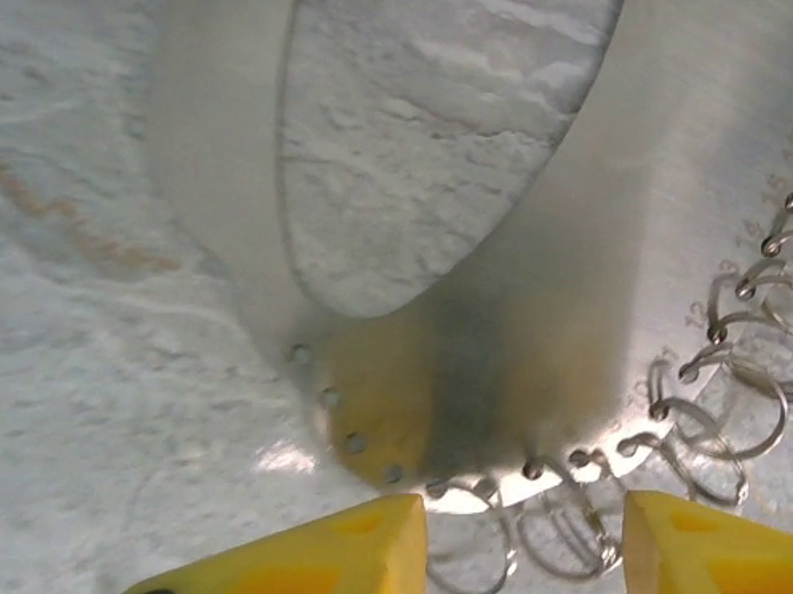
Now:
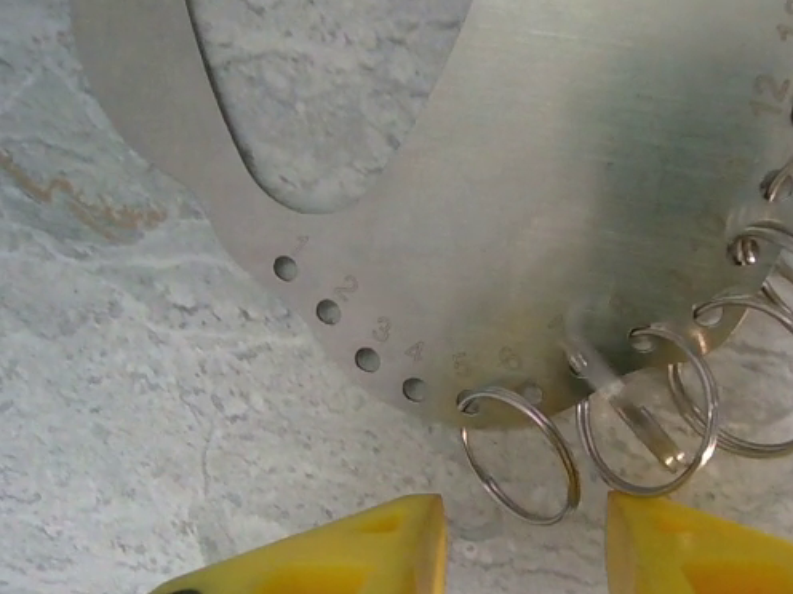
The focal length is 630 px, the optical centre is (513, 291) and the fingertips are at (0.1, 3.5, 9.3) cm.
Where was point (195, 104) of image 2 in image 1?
[253, 184]
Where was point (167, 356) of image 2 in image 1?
[128, 394]
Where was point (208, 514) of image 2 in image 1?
[118, 552]
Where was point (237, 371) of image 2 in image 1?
[204, 419]
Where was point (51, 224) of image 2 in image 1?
[36, 241]
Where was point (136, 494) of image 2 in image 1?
[33, 524]
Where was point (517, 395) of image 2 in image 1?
[477, 487]
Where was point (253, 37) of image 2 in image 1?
[324, 145]
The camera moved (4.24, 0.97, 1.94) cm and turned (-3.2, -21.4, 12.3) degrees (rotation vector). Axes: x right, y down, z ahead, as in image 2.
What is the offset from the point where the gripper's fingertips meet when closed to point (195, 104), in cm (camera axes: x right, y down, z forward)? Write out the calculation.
In image 1: (253, 184)
Lens distortion: small
With the camera's turn undone = (253, 184) rotated by (3.2, 21.4, -12.3) degrees = (480, 187)
Parallax in x = 480 - 195 = 285 px
Pixels from centre = 480 - 513 = -33 px
Depth = (focal length × move right - pixels from centre × move ahead) / parallax = (630 × 4.24 - (-33) × 1.94) / 285 = (2671.2 - (-64.02)) / 285 = 2735.22 / 285 = 9.6 cm
Right of the camera = (x - centre x) × depth / focal length = (195 - 513) × 9.6 / 630 = -4.8 cm
Down from the camera = (y - centre y) × depth / focal length = (104 - 291) × 9.6 / 630 = -2.8 cm
From the fingertips = (right, down, depth) - fingertips = (-4.8, -2.8, 9.6) - (0.1, 3.5, 9.3) = (-4.9, -6.3, 0.3) cm
Between the fingers? no
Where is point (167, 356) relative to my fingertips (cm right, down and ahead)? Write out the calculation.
In image 1: (128, 394)
Lens distortion: small
With the camera's turn undone = (128, 394) rotated by (3.2, 21.4, -12.3) degrees = (424, 393)
Parallax in x = 424 - 167 = 257 px
Pixels from centre = 424 - 513 = -89 px
Depth = (focal length × move right - pixels from centre × move ahead) / parallax = (630 × 4.24 - (-89) × 1.94) / 257 = (2671.2 - (-172.66)) / 257 = 2843.86 / 257 = 11.1 cm
Right of the camera = (x - centre x) × depth / focal length = (167 - 513) × 11.1 / 630 = -6.1 cm
Down from the camera = (y - centre y) × depth / focal length = (356 - 291) × 11.1 / 630 = 1.1 cm
From the fingertips = (right, down, depth) - fingertips = (-6.1, 1.1, 11.1) - (0.1, 3.5, 9.3) = (-6.2, -2.4, 1.8) cm
Between the fingers? no
